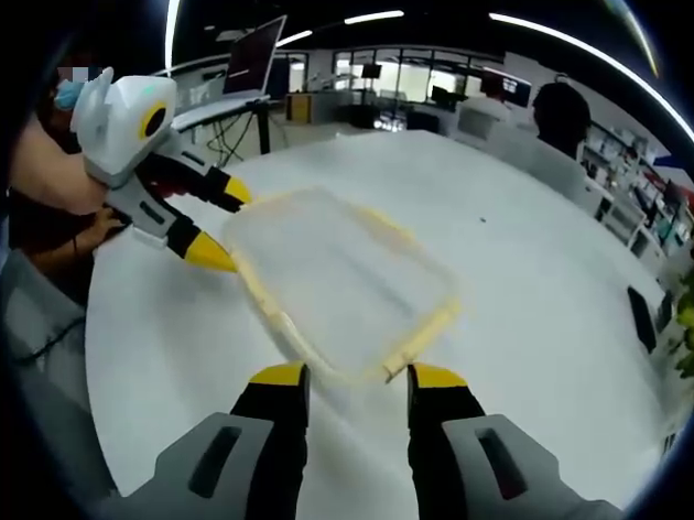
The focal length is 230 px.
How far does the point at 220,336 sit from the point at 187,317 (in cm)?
4.7

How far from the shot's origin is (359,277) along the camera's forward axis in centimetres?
21.1

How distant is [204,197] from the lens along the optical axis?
7.25 inches

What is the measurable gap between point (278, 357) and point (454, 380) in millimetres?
131

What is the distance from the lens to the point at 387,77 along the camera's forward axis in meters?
3.847

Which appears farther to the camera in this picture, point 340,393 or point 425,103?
point 425,103

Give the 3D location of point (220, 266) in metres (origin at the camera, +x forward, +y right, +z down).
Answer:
(0.165, -0.100, 0.005)

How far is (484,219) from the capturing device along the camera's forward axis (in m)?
0.332

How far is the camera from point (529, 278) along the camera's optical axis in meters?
0.236

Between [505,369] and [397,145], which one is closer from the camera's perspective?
[505,369]

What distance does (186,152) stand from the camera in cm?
15.9

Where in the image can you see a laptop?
(257,55)

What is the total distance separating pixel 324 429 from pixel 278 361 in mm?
62

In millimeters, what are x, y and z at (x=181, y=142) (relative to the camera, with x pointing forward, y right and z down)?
(154, -153, -108)

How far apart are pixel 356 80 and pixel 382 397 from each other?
5.586m

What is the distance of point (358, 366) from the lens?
0.149 m

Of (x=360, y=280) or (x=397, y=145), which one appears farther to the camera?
(x=397, y=145)

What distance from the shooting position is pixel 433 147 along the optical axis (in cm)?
66.8
